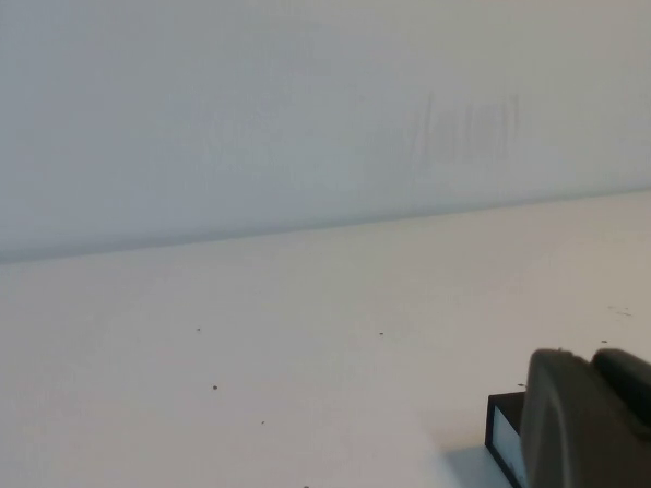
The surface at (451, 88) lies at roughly 695 millimeters from the camera.
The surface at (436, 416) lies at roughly 410 millimeters from the camera.
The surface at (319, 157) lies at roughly 695 millimeters from the camera.
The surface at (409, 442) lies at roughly 388 millimeters from the camera.
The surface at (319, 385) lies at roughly 449 millimeters from the camera.
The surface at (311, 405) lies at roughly 429 millimeters from the camera.
